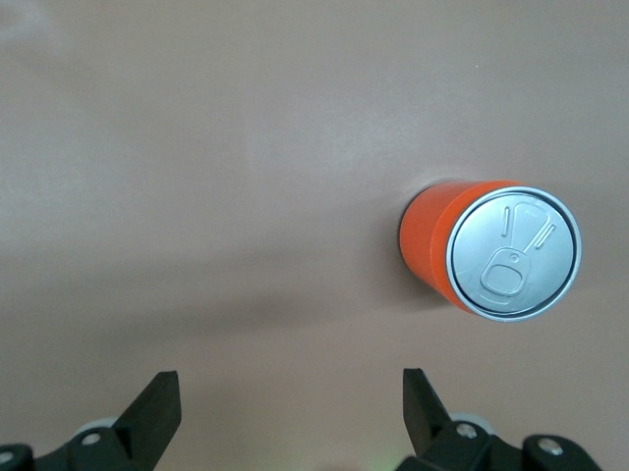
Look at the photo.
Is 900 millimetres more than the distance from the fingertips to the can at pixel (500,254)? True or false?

True.

